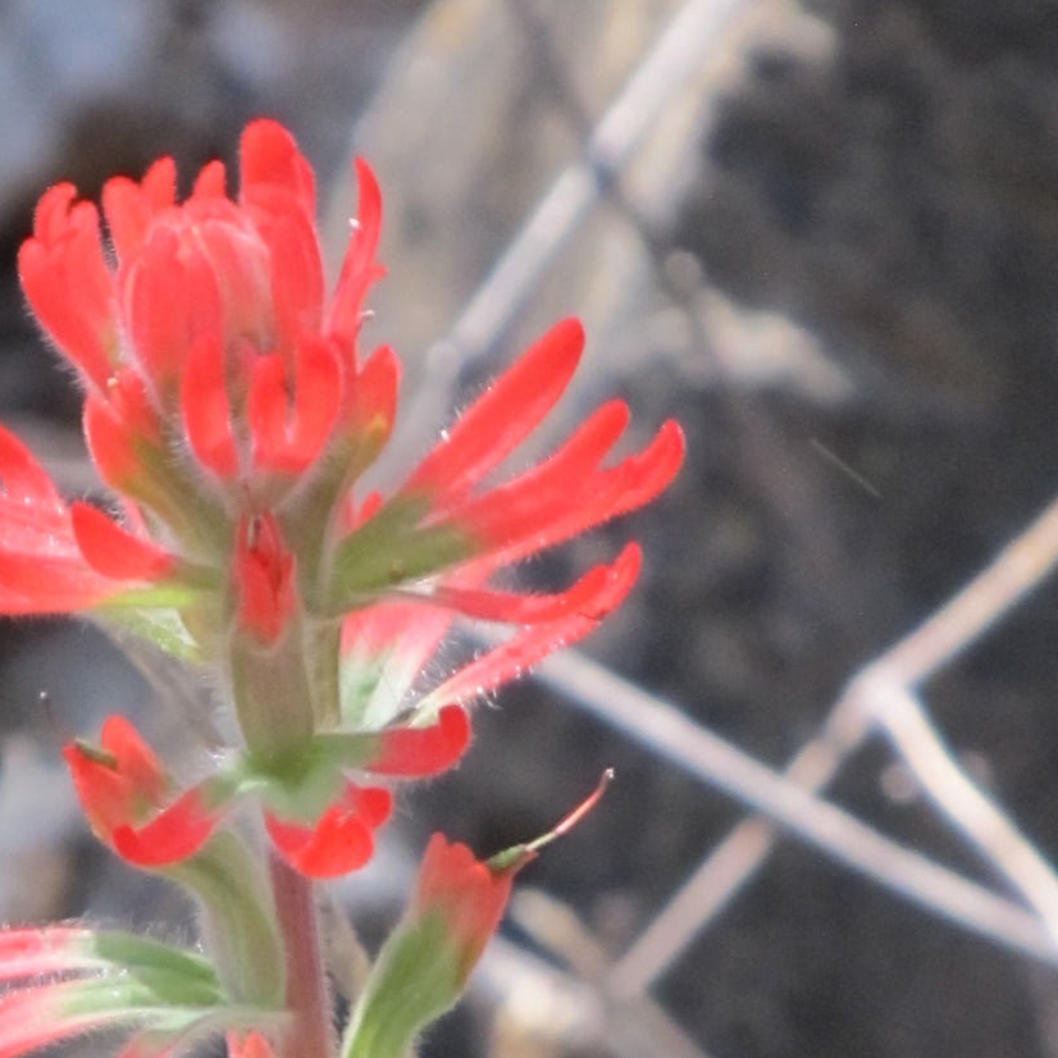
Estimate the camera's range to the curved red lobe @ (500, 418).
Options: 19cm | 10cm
19cm

